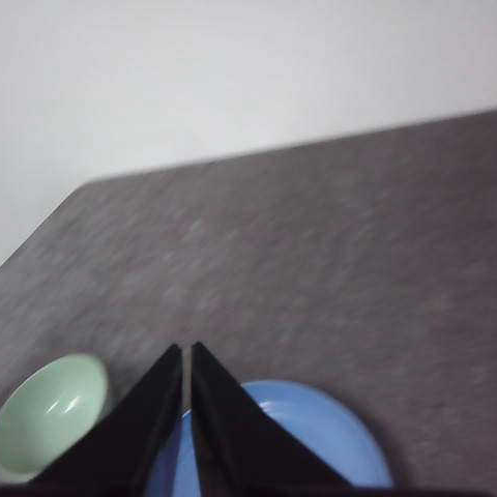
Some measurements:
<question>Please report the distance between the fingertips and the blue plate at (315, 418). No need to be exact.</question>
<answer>0.30 m</answer>
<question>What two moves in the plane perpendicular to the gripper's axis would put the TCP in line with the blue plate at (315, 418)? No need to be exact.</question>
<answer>0.11 m right and 0.20 m down</answer>
